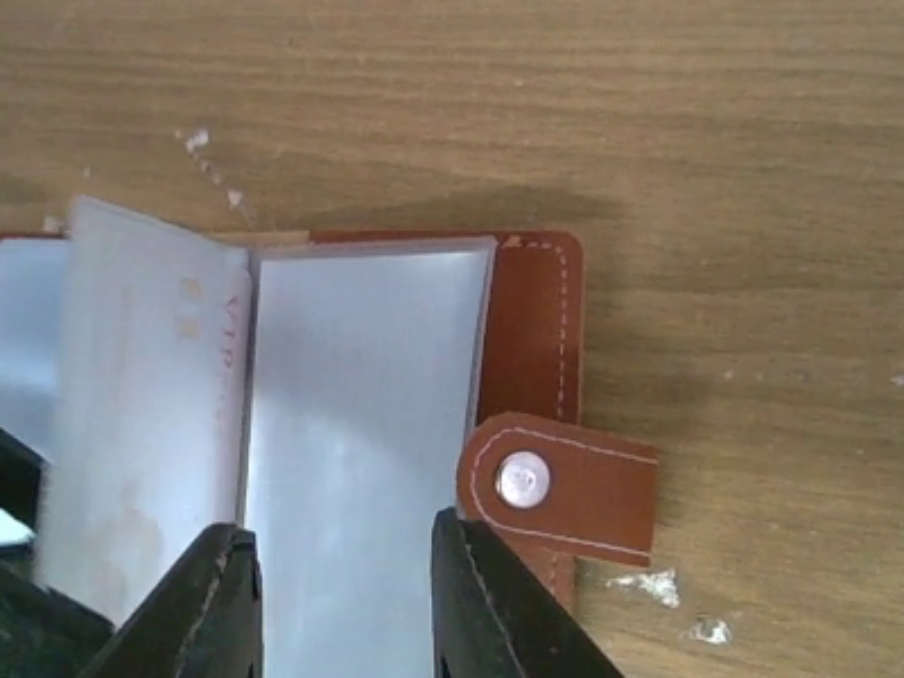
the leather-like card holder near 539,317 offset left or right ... Right: 3.8 cm
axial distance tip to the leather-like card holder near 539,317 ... 7.9 cm
